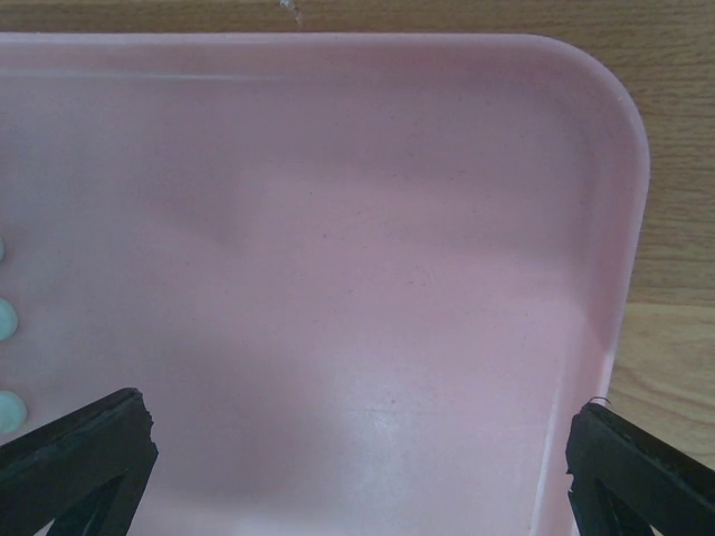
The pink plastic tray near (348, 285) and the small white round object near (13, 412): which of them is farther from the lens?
the small white round object
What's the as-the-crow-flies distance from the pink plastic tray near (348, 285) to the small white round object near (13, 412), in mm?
approximately 136 mm
